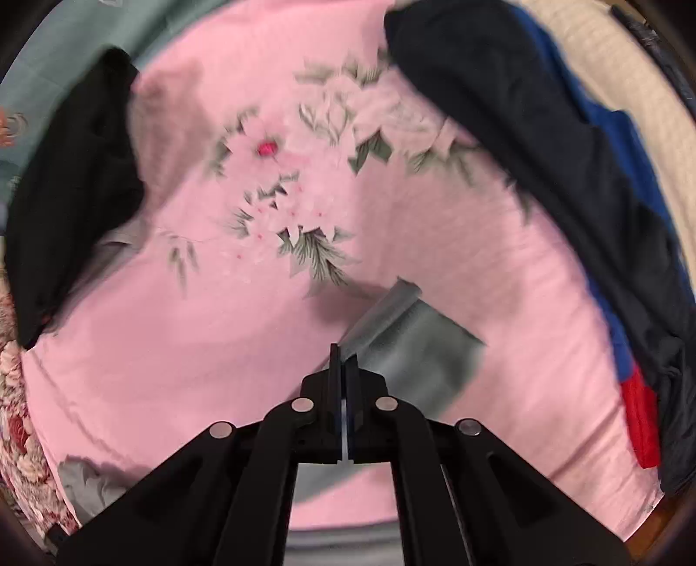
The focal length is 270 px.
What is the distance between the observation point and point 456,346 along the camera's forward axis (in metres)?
0.154

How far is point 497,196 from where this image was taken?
168 mm

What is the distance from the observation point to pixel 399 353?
154 mm

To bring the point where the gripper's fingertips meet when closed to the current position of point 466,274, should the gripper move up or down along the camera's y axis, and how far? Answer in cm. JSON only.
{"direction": "up", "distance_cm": 4.3}

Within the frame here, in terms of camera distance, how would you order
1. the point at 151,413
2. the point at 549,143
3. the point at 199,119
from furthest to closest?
the point at 199,119 → the point at 151,413 → the point at 549,143

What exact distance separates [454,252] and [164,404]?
0.253 metres

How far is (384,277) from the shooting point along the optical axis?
6.58 inches

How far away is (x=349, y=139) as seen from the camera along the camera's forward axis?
0.602 feet

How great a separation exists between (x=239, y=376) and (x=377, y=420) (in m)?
0.124

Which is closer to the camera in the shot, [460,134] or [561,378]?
[561,378]

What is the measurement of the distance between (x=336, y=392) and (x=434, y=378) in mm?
90

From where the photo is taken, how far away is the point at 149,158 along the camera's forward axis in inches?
7.78

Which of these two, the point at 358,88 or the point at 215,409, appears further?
the point at 358,88

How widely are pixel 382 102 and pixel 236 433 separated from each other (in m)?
0.238

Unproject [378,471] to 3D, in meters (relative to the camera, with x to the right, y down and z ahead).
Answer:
(0.022, 0.122, 0.142)

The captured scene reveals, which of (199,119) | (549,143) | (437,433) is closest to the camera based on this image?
(437,433)

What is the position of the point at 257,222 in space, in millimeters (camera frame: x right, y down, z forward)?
(-63, -44, 182)

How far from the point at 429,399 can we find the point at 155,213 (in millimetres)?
266

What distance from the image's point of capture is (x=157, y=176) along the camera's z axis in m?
0.197

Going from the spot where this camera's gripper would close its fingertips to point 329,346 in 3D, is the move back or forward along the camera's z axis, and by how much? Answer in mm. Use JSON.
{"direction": "forward", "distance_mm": 34}

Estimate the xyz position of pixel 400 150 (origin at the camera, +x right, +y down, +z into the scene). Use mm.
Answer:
(42, -99, 179)

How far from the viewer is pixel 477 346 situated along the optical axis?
152mm

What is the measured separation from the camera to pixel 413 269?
0.166 metres

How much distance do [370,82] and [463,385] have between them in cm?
25.2

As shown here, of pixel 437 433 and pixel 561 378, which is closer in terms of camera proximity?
pixel 437 433

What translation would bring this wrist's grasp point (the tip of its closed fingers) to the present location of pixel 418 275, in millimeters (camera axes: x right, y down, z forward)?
(46, -42, 36)

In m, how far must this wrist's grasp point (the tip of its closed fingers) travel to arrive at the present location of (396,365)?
0.040
